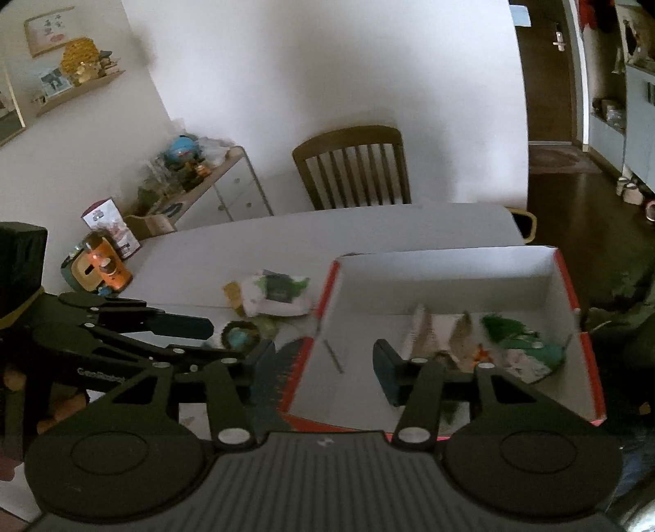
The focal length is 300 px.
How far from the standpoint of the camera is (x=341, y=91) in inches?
45.56

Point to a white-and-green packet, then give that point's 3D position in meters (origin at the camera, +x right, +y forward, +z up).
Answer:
[278,295], at (-0.074, 0.476, -0.036)

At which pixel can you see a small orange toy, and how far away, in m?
[480,352], 0.325 m

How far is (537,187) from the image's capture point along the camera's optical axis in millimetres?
1821

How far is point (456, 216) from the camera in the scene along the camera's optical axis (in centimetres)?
56.6

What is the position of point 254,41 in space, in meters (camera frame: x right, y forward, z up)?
(-0.315, 1.039, 1.018)

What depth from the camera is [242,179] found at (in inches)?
56.58

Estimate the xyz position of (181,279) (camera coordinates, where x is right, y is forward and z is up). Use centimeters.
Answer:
(-36.4, 71.7, -1.7)

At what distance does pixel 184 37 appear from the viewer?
1028mm

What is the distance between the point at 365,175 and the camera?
129.7 cm

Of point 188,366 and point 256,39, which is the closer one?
point 188,366

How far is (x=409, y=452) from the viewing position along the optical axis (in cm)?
5.0

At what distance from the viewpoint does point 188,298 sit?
638 mm

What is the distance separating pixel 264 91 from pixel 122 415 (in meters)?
1.468

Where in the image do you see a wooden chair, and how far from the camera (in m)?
(351, 168), 1.307 m

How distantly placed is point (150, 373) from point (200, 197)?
1213 mm

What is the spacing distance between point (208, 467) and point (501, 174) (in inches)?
61.40

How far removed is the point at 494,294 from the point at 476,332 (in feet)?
0.186

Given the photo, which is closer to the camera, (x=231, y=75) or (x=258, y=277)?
(x=258, y=277)

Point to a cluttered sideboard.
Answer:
(229,183)

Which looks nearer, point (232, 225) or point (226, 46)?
point (232, 225)
